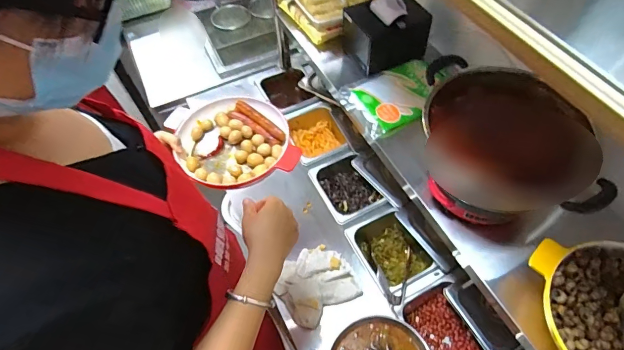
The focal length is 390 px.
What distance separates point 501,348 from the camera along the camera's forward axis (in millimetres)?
705

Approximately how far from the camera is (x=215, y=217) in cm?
57.1

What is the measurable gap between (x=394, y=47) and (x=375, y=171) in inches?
11.51

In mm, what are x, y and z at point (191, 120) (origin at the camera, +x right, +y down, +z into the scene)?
(-239, -110, 784)

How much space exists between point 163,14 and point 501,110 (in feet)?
4.121

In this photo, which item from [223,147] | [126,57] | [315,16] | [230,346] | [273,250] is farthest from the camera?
[126,57]

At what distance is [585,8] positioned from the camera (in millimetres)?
425

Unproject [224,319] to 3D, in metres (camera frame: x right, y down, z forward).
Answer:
(-0.101, 0.168, 0.460)

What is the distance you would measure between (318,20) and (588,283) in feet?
2.433

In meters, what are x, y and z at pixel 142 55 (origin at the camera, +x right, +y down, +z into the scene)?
(-0.593, -0.421, 1.386)

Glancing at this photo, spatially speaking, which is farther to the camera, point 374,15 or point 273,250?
point 374,15

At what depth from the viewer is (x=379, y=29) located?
2.613ft

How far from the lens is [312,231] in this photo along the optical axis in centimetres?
88.4

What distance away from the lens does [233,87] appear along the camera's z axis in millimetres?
1158

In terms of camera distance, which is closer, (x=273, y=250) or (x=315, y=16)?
(x=273, y=250)

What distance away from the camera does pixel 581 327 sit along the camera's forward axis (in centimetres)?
48.9

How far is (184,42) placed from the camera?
1.458m

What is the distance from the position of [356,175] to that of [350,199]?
77 millimetres

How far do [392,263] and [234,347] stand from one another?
0.519 metres

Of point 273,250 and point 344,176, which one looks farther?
point 344,176

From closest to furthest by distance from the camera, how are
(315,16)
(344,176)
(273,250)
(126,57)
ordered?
1. (273,250)
2. (315,16)
3. (344,176)
4. (126,57)

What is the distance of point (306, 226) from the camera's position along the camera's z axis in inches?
35.13

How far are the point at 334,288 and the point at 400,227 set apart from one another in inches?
9.62
